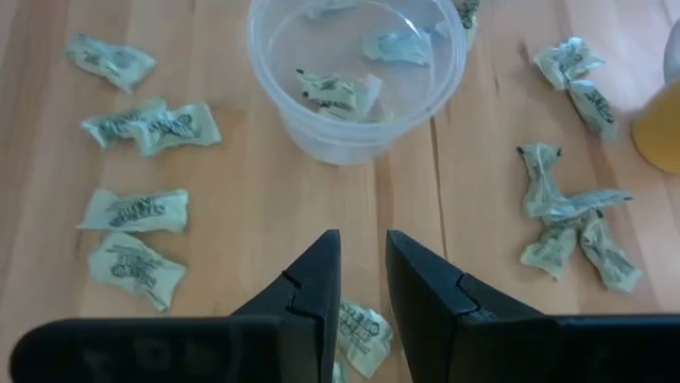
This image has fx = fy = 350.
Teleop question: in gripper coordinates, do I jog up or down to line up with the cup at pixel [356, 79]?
up
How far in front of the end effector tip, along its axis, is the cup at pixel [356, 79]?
171 mm
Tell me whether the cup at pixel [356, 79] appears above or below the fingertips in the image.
above
